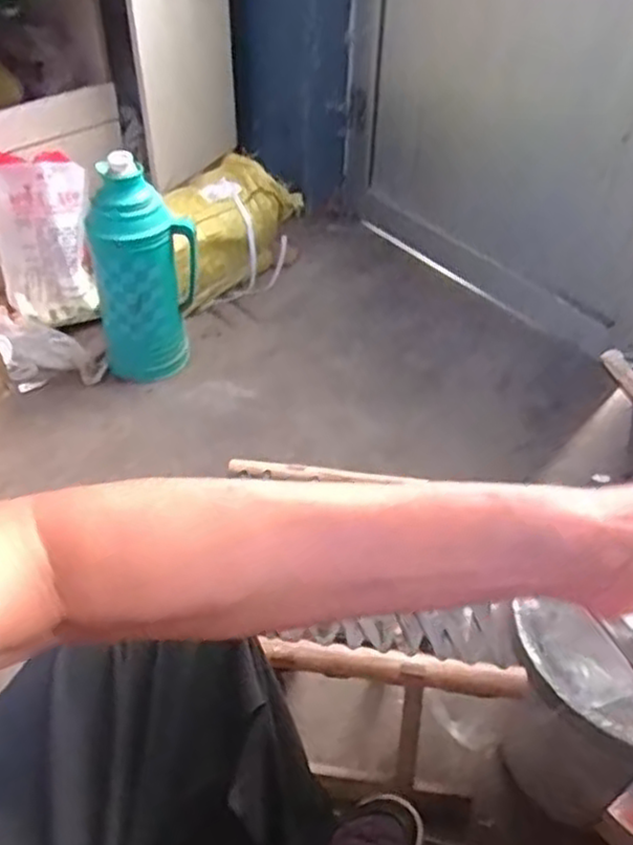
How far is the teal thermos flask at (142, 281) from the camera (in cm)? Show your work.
Edge pixels: (123, 149), (163, 379)
Real size: about 38.7 cm
Apparent size = sqrt((163 - 123)^2 + (379 - 149)^2) = 233 px
Focal length: about 750 px
Depth = focal length * real size / apparent size = 750 * 38.7 / 233 = 124.6 cm
